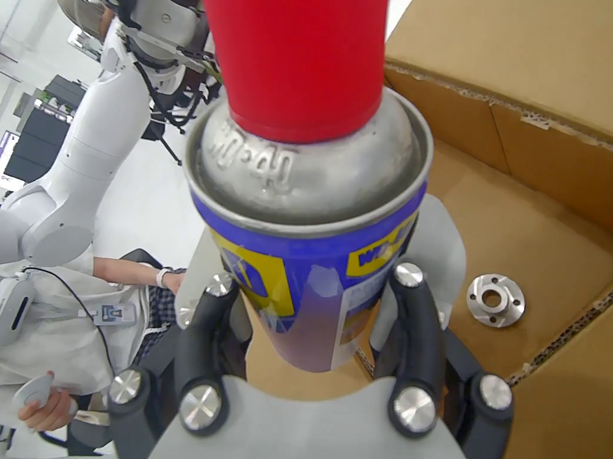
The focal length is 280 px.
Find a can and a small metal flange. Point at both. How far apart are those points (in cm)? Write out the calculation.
Can: pixel (306, 207), depth ≈ 6.1 cm
Small metal flange: pixel (494, 300), depth ≈ 30.6 cm
Gap in the image plane ≈ 22.0 cm
Depth gap = 30.6 - 6.1 = 24.5 cm
Total distance = sqrt(gap in the image plane^2 + depth gap^2) = sqrt(22.0^2 + 24.5^2) = 32.9 cm
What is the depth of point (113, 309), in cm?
75.4
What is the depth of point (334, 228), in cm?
6.0
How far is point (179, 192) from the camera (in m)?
2.254
